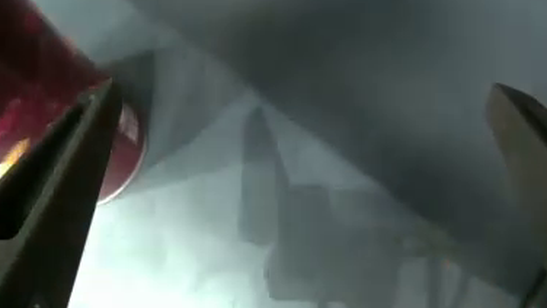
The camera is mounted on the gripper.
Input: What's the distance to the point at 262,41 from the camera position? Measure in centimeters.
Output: 26cm.
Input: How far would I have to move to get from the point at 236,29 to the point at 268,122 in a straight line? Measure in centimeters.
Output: Straight line: 6cm.
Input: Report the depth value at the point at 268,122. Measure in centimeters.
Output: I'd say 26cm.
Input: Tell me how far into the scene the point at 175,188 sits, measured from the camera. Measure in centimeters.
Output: The point at 175,188 sits about 26cm away.
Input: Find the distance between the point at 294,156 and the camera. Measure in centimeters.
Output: 26cm or so.
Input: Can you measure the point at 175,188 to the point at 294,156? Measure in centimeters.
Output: ~7cm
